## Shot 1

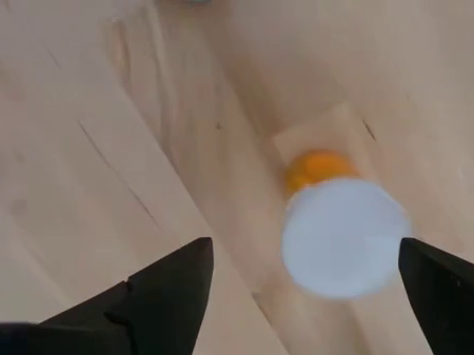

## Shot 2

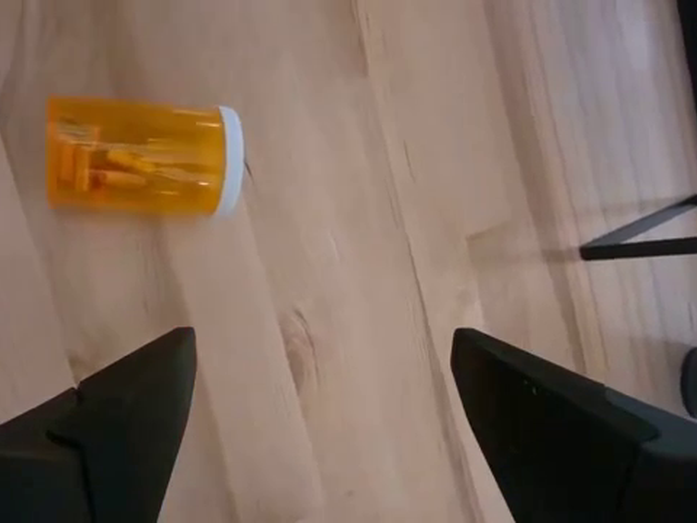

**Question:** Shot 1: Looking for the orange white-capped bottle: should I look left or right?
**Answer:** Right.

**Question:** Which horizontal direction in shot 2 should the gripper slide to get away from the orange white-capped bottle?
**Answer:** Right.

